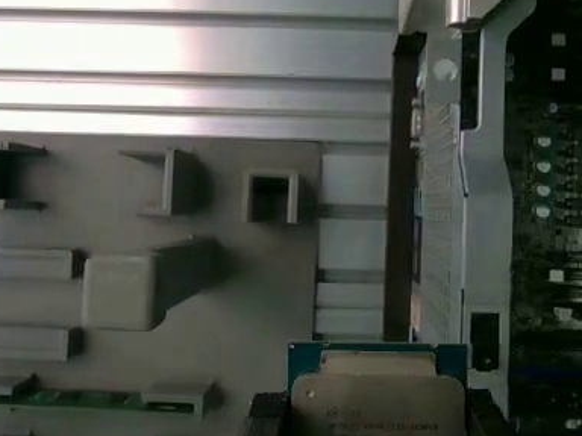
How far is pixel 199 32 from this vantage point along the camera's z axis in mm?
382

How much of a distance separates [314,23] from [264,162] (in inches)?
3.73

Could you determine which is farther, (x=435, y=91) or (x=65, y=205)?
(x=65, y=205)

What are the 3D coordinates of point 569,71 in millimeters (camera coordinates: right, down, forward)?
(164, -86, 337)

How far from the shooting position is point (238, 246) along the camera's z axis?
0.374 metres

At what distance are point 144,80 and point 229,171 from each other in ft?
0.266

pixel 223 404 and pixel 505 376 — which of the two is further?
pixel 223 404

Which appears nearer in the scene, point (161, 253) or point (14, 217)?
point (161, 253)

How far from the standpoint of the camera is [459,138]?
21.7cm

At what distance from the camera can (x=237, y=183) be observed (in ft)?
1.228

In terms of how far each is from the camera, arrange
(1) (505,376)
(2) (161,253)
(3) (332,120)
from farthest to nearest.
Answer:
1. (3) (332,120)
2. (2) (161,253)
3. (1) (505,376)

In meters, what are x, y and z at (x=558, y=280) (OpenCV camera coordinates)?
(0.149, 0.035, 0.327)

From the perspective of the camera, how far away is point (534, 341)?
346 mm

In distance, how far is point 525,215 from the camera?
34.5 centimetres

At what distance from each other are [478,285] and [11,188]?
0.993 ft

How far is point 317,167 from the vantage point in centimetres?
37.2

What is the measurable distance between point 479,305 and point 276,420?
93 mm

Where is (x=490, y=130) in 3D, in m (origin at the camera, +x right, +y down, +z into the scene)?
(0.073, -0.032, 0.215)

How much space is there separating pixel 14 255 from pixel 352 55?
0.782 feet

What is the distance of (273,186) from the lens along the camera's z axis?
35.1 centimetres

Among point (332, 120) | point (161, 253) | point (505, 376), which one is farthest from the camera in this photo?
point (332, 120)

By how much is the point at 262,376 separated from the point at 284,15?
22.5 centimetres

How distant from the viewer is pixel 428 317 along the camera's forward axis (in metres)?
0.281
